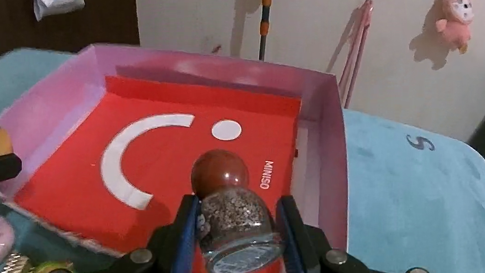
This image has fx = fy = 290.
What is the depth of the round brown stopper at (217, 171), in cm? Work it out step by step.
Actual size ≈ 2.5 cm
Edge pixels: (191, 178), (246, 164)
Size in the image = sqrt((246 - 191)^2 + (178 - 164)^2) = 57 px
Distance = focal length * actual size / size in the image = 290 * 2.5 / 57 = 12.7 cm
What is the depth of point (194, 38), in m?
1.301
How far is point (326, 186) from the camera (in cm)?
23.1
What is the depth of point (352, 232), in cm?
22.1
